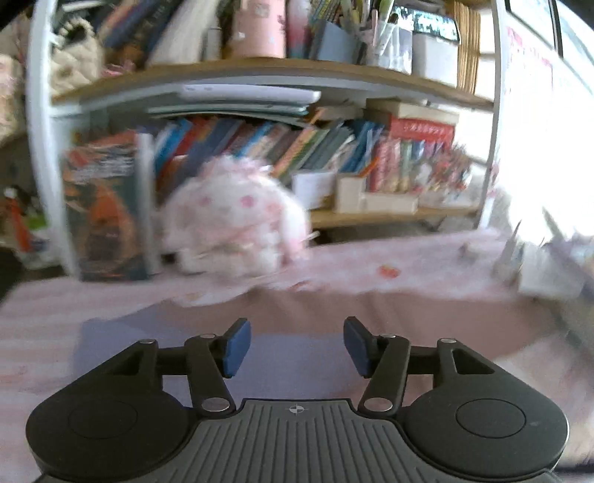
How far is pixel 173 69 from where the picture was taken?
0.308 m

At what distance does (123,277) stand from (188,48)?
0.356 m

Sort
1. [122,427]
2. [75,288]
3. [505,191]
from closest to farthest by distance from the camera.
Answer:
[122,427]
[75,288]
[505,191]

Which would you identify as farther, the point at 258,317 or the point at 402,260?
the point at 402,260

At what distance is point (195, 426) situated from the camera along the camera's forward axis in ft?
0.167

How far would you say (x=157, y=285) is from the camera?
0.384 meters

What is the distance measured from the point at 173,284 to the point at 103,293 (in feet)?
0.411

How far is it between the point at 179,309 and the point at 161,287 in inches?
2.85

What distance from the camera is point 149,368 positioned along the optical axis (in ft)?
0.232

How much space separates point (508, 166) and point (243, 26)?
1116mm

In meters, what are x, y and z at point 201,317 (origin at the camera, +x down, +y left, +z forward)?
(0.075, 0.120, 0.323)

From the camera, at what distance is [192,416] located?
55mm

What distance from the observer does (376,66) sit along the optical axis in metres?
0.365

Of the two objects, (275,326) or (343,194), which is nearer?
(275,326)

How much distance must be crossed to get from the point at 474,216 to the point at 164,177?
0.715 metres

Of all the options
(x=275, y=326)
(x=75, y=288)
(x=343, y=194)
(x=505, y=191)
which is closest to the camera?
(x=275, y=326)

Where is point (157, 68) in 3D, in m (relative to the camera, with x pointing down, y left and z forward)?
(-0.277, 0.208, 0.302)

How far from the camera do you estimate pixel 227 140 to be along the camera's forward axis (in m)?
0.452

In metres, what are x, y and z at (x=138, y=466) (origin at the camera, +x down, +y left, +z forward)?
(0.040, 0.031, 0.035)

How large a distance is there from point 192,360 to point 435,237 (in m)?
0.568

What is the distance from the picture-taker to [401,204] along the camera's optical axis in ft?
1.784

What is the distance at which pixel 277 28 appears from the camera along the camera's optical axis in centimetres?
31.3
